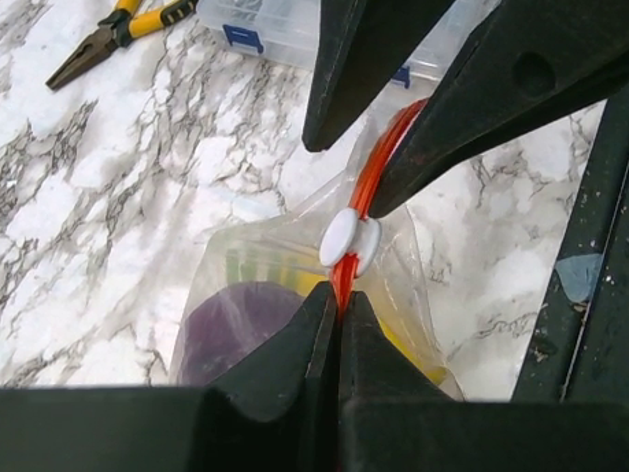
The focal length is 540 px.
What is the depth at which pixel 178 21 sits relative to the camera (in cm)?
46.7

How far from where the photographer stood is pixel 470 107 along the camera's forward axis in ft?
0.339

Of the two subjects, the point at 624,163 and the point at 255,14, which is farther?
the point at 255,14

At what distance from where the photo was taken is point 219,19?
1.330ft

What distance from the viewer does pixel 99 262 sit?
39.6 cm

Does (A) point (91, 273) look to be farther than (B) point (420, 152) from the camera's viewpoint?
Yes

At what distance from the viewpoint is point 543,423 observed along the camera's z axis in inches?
1.21

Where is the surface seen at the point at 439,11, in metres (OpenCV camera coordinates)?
(0.033, -0.060, 0.140)

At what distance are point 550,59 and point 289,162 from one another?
325 mm

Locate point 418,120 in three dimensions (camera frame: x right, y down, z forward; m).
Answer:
(0.024, -0.027, 0.122)

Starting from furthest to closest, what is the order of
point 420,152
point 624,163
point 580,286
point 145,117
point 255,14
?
point 145,117 → point 255,14 → point 624,163 → point 580,286 → point 420,152

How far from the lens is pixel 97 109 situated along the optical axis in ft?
1.465

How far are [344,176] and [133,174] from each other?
163 millimetres

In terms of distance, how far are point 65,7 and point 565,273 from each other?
0.474 metres

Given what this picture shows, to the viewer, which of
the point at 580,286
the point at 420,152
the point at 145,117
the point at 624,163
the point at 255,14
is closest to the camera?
the point at 420,152

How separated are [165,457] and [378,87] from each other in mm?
135

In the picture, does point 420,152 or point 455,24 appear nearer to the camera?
point 420,152

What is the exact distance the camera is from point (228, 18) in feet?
1.323

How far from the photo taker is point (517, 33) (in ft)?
0.274

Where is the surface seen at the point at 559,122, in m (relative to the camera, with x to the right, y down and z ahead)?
(0.180, -0.083, 0.379)

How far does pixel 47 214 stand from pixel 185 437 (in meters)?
0.427

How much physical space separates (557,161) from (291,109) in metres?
0.202

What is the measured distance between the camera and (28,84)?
0.467 meters
